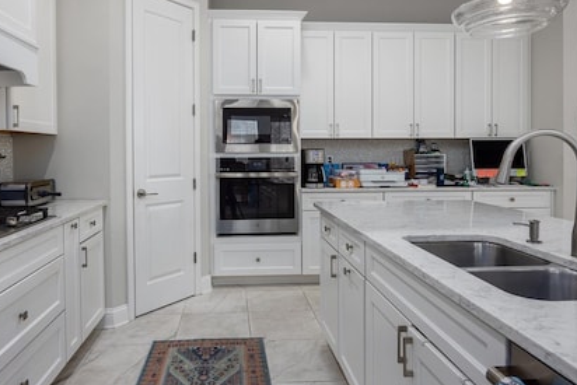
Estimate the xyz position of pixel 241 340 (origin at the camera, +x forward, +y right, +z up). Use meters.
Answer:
(2.62, -0.32, -0.96)

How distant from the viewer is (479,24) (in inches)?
84.2

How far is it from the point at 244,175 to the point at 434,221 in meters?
1.92

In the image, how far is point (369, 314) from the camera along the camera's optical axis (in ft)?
5.46

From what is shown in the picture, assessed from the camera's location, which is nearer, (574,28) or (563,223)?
(563,223)

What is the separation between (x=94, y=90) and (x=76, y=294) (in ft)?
4.56

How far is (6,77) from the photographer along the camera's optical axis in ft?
5.88

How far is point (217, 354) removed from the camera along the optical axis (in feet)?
7.95

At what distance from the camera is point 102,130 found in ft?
8.57

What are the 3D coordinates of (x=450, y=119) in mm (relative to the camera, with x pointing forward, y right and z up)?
(4099, 1621, 761)

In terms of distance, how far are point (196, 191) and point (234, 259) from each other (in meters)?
0.75

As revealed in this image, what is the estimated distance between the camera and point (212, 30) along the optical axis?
337 cm

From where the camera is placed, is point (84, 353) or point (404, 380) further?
point (84, 353)

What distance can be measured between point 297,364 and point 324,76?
8.62 feet

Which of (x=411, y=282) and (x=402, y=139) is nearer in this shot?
(x=411, y=282)

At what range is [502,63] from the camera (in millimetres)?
4092

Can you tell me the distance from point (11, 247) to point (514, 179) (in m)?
4.35

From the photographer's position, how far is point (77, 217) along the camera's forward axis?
217 cm

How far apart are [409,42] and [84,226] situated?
11.3 feet

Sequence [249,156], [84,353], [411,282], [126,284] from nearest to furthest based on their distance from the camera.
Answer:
[411,282], [84,353], [126,284], [249,156]

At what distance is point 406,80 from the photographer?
3985 millimetres

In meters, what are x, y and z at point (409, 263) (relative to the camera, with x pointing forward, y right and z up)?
(1.23, 0.35, -0.21)

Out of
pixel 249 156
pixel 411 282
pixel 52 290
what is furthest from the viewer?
pixel 249 156
